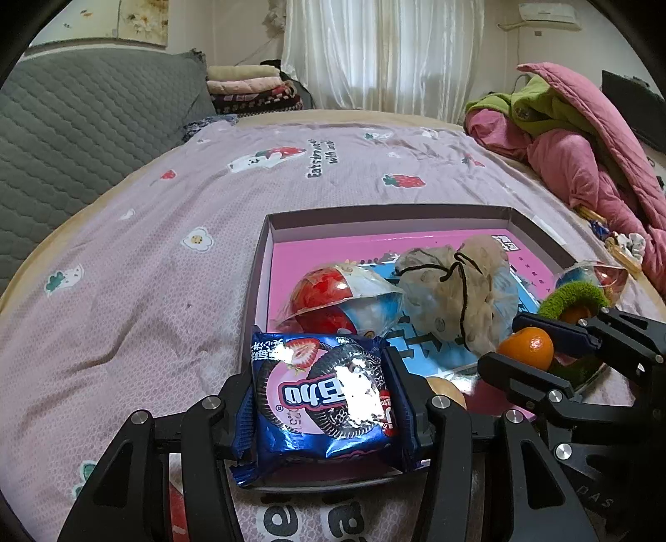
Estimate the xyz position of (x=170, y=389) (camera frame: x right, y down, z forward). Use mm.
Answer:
(-104, 68, 136)

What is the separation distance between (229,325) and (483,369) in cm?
16.6

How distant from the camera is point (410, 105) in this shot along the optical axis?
214.0cm

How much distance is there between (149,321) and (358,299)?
0.167 metres

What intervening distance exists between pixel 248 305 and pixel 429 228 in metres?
0.207

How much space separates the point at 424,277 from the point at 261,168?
0.368m

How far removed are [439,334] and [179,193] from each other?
16.02 inches

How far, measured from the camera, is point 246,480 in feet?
0.225

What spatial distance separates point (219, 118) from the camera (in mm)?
1085

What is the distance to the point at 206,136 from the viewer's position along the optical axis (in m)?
0.644

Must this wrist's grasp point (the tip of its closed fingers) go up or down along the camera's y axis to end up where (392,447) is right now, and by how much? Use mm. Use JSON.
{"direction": "down", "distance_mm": 27}

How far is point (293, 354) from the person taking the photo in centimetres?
9.5

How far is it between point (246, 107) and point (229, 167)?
1.436 meters

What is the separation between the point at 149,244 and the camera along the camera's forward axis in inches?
9.34

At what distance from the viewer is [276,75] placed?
131.1cm

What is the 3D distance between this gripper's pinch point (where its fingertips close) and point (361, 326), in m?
0.022

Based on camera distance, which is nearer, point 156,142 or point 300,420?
point 300,420

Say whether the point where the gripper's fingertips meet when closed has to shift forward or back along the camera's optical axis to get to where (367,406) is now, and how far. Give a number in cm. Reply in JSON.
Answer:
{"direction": "back", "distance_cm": 4.4}

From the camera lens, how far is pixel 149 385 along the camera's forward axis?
134mm

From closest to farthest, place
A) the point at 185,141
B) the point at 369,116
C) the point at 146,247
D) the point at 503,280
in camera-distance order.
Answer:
the point at 503,280, the point at 146,247, the point at 185,141, the point at 369,116

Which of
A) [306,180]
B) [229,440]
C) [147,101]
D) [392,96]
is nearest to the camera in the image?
[229,440]

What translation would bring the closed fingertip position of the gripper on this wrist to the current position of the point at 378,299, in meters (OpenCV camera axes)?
(0.026, -0.028, 0.002)

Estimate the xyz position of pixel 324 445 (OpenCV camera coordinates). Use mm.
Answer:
(-2, 53, 74)

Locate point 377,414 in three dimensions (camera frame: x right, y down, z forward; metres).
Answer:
(0.018, 0.047, 0.085)

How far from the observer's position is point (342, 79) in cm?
193.5

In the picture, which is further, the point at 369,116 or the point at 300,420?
the point at 369,116

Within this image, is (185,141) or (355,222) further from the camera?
(185,141)
